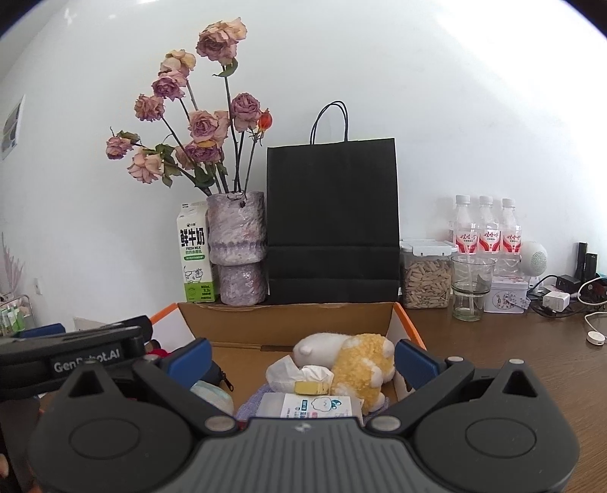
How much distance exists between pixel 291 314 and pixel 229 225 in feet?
0.830

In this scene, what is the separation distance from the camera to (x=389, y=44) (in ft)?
1.577

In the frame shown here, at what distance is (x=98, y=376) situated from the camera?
0.213 feet

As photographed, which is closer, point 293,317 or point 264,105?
point 293,317

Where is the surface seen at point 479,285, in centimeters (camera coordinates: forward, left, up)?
(43.7, -31.5, -2.1)

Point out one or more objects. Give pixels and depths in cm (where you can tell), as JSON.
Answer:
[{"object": "open cardboard box", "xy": [285, 322], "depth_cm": 38.7}, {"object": "glass", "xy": [470, 288]}, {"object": "white tissue pack", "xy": [311, 406], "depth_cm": 20.8}, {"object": "crumpled white wrapper", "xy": [285, 374], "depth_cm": 25.3}]

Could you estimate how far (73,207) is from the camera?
782 mm

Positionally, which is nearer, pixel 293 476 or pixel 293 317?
pixel 293 476

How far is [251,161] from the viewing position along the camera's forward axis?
0.615m

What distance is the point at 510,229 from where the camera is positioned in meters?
0.494

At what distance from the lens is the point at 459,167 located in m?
0.526

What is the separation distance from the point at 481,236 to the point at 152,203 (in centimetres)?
84.1

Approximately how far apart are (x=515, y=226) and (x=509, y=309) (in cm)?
19.5

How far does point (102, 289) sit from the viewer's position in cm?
83.0

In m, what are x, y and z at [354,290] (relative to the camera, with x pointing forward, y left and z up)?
(0.526, -0.094, -0.031)

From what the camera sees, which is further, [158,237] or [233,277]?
[158,237]

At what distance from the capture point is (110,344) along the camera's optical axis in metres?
0.121

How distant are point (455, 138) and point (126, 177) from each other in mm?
904
